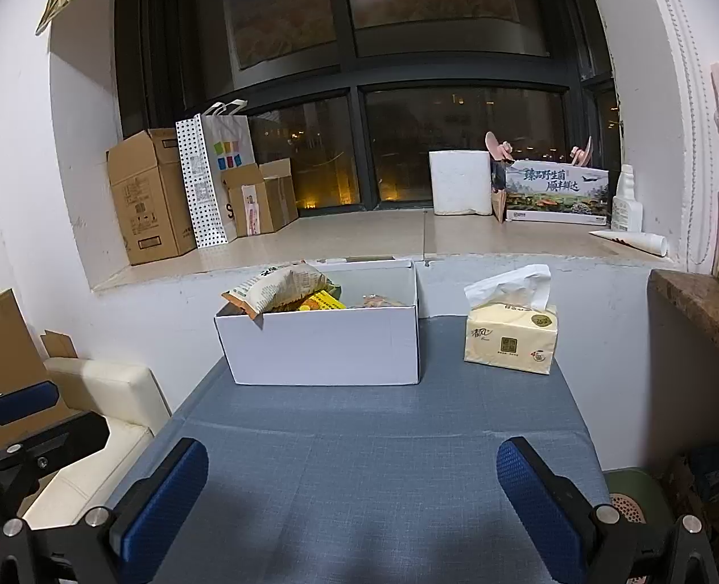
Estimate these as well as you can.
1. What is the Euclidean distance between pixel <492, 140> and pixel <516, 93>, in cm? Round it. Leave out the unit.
21
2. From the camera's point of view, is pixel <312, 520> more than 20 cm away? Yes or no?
Yes
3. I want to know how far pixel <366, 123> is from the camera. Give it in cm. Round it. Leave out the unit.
103
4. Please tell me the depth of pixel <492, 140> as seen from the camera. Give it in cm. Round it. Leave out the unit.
93
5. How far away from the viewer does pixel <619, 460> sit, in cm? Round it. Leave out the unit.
68
